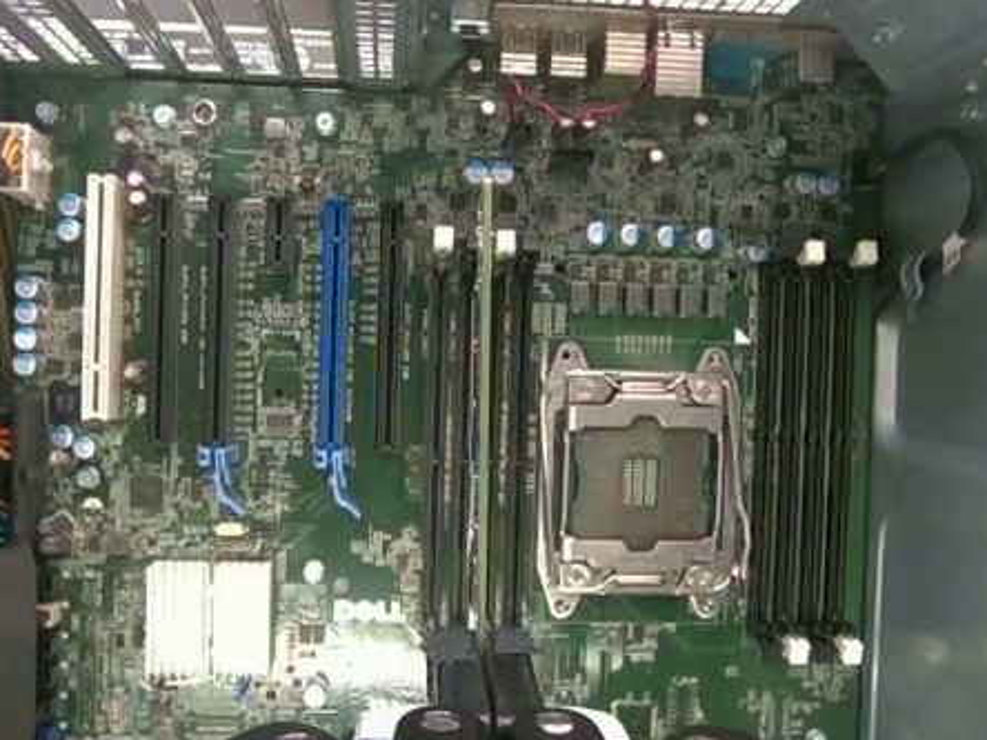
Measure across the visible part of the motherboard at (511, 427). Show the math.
Real size ≈ 30.6 cm
Opposite edges: (49, 442), (867, 417)
Size in the image = sqrt((867 - 49)^2 + (442 - 417)^2) = 818 px
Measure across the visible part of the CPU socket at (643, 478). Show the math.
Real size ≈ 8.3 cm
Opposite edges: (643, 372), (643, 594)
Size in the image = 594 - 372 = 222 px
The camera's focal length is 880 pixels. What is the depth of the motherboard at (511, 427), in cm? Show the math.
Depth = focal length * real size / size in the image = 880 * 30.6 / 818 = 32.9 cm
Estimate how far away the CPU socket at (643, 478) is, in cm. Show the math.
Depth = focal length * real size / size in the image = 880 * 8.3 / 222 = 32.9 cm
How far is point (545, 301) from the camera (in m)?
0.33
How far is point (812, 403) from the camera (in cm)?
33.4
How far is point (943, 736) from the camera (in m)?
0.29
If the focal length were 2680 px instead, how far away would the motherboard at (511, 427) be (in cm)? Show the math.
Depth = focal length * real size / size in the image = 2680 * 30.6 / 818 = 100.3 cm
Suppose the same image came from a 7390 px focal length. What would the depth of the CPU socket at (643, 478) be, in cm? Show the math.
Depth = focal length * real size / size in the image = 7390 * 8.3 / 222 = 276.3 cm
